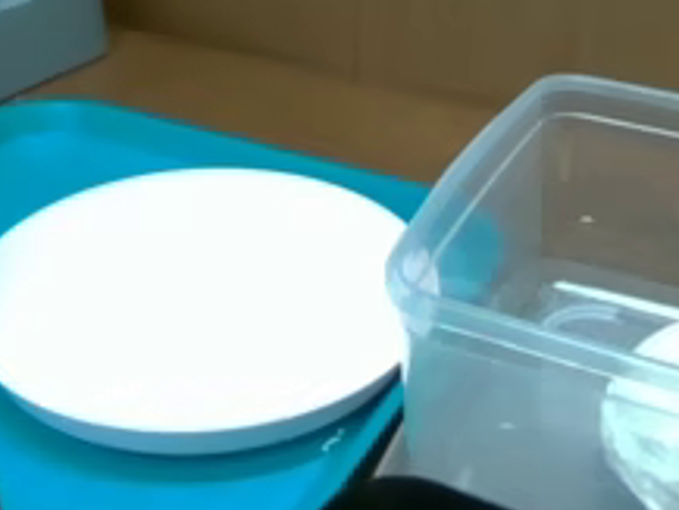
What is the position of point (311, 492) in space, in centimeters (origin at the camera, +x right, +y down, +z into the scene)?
(-0.8, 7.9, 35.9)

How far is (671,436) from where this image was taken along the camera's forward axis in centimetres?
27.6

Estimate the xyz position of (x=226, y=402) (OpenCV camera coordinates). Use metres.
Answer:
(-0.039, 0.053, 0.388)

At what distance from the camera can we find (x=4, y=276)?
1.423 ft

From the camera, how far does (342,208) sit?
48.1cm

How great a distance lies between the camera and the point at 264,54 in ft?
2.362

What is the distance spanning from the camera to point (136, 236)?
0.475 meters

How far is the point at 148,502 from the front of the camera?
0.357 metres

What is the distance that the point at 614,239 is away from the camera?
43.0 centimetres

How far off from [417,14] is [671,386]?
434 mm

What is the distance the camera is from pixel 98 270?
0.454 metres

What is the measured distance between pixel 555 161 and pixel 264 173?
156 millimetres

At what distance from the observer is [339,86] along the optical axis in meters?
0.673

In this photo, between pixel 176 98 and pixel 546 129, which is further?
pixel 176 98

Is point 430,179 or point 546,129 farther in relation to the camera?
point 430,179

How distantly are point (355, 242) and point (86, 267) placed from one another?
0.377 ft

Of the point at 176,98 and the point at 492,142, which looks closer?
the point at 492,142

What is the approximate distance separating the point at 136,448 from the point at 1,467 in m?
0.045

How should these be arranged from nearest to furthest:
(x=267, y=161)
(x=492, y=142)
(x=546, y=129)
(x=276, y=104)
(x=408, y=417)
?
(x=408, y=417) < (x=492, y=142) < (x=546, y=129) < (x=267, y=161) < (x=276, y=104)

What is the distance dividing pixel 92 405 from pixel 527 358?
171 millimetres

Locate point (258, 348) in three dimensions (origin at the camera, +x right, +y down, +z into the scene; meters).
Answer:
(-0.030, 0.036, 0.417)

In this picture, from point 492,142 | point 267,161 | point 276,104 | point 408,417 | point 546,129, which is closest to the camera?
point 408,417
